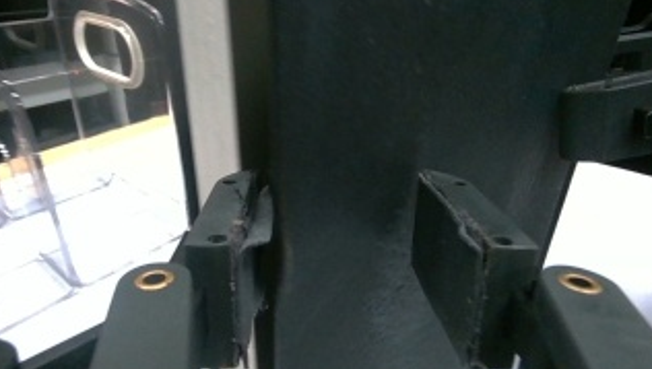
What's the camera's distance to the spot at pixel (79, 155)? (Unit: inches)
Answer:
15.2in
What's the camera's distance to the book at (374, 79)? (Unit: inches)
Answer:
3.6in
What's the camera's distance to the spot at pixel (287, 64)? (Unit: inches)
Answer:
3.2in
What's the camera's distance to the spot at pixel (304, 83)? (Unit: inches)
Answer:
3.3in
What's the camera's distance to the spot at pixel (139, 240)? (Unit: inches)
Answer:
11.3in
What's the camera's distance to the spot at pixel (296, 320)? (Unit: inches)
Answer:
3.7in
